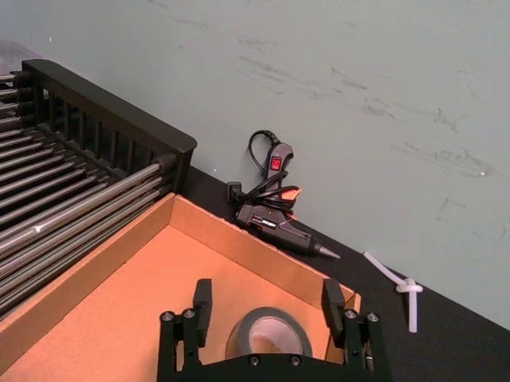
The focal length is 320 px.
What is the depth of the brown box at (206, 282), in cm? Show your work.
True size ≈ 21.7 cm
Opposite edges: (21, 305), (312, 269)
Size in pixels = sqrt((312 - 21)^2 + (305 - 269)^2) = 293 px
Depth = focal length * true size / size in pixels = 320 * 21.7 / 293 = 23.7 cm
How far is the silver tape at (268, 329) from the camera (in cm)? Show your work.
True size ≈ 5.4 cm
Opposite edges: (231, 333), (304, 331)
Size in pixels = sqrt((304 - 231)^2 + (333 - 331)^2) = 73 px
Depth = focal length * true size / size in pixels = 320 * 5.4 / 73 = 23.7 cm
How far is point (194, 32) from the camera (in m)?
0.350
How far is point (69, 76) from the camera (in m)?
0.331
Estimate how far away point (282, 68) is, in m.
0.329
